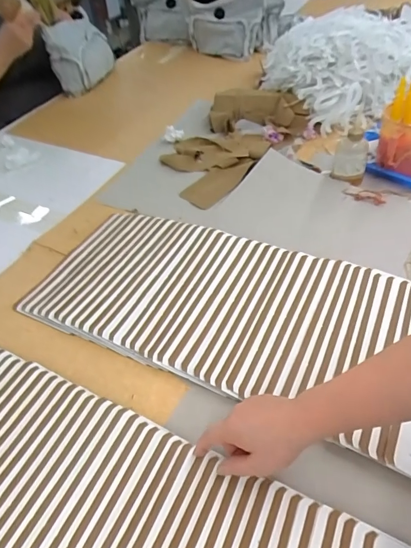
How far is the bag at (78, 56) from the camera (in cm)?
115.1
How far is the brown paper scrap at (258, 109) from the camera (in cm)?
98.5
